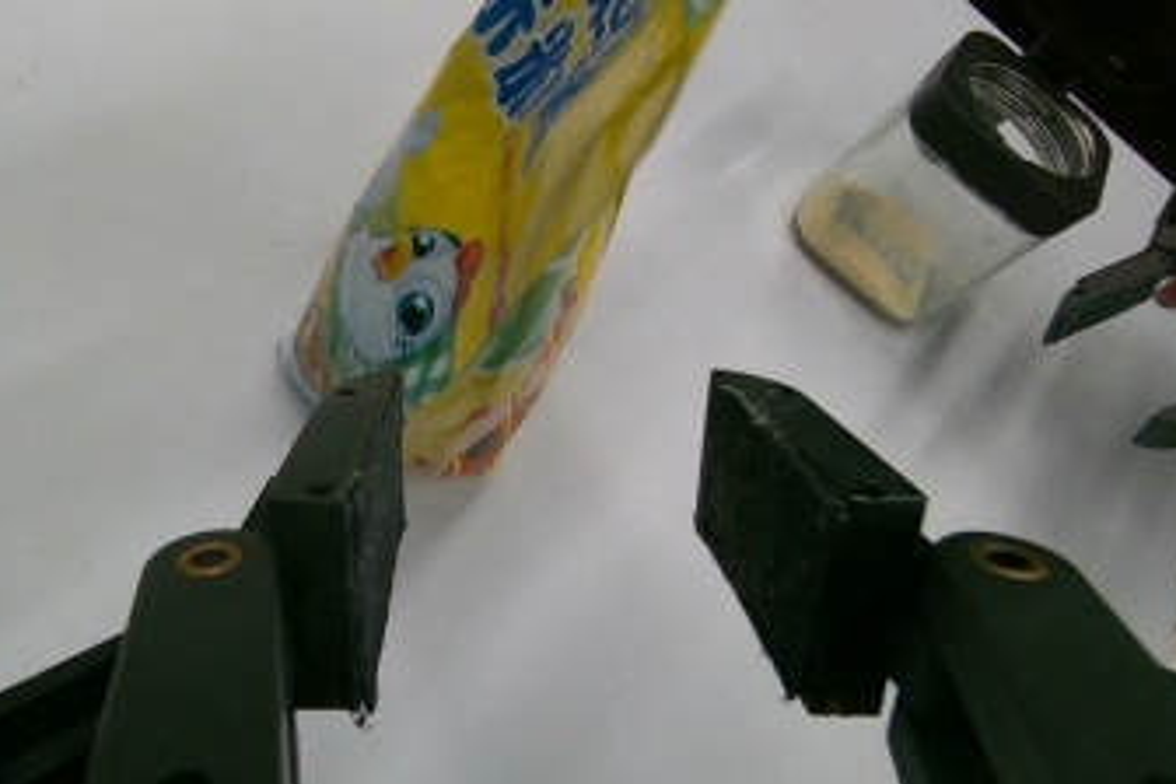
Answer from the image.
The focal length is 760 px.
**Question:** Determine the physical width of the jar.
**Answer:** 71 mm

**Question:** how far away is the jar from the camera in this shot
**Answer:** 272 mm

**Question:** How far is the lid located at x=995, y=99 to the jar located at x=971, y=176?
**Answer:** 48 mm

